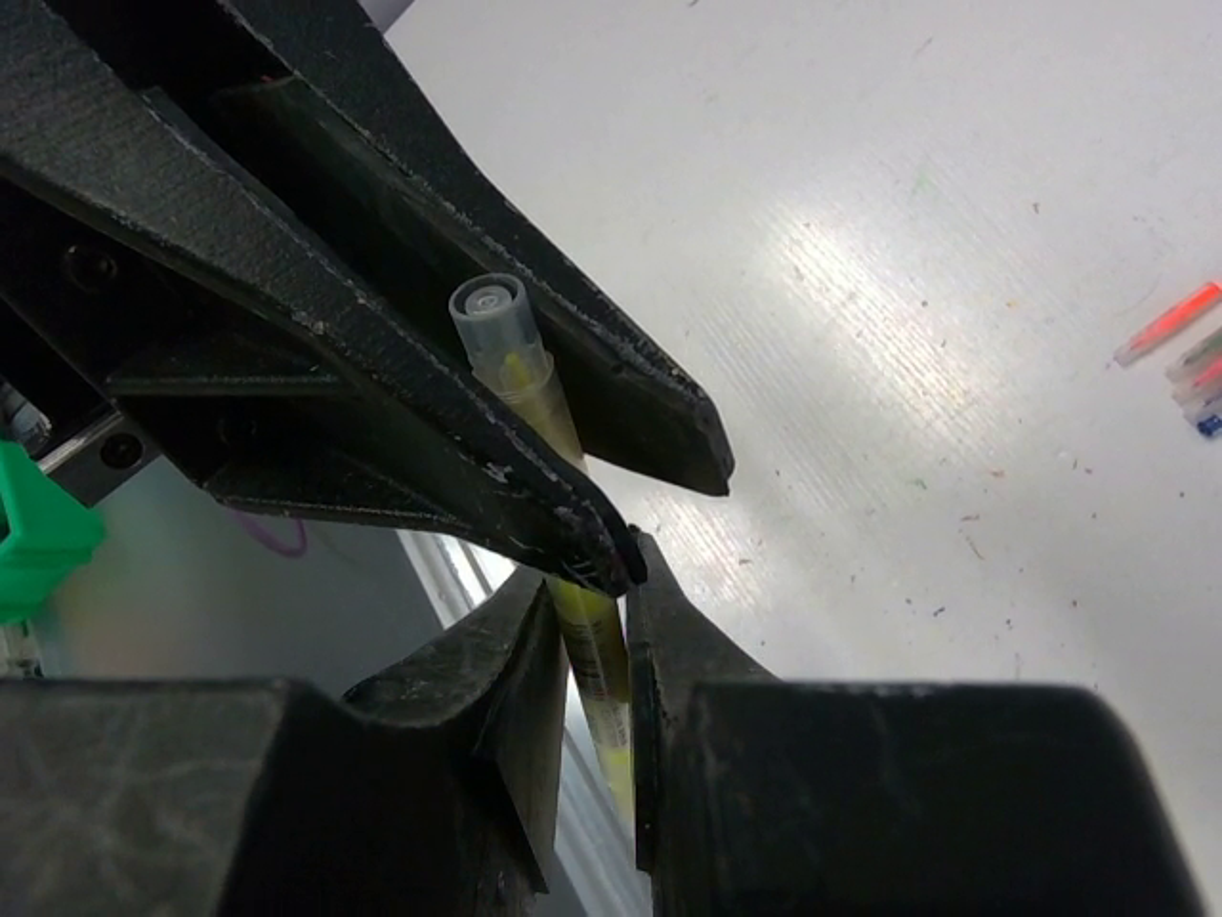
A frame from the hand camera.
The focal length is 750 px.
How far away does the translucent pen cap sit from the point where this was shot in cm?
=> 8
